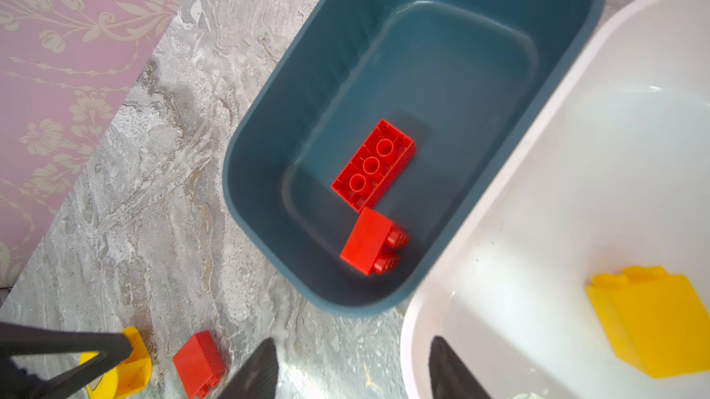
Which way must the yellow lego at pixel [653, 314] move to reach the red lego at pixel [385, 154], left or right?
left

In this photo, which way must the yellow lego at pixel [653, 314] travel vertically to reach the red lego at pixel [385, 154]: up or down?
up

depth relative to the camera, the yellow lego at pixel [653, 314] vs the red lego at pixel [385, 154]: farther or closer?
closer

